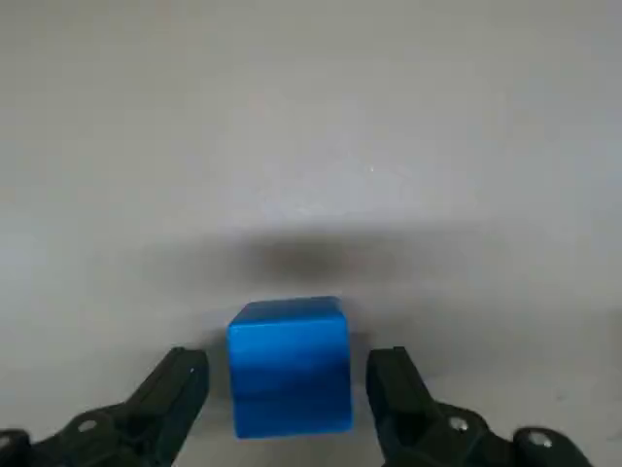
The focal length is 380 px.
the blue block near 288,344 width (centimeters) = 4.8
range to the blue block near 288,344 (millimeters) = 151
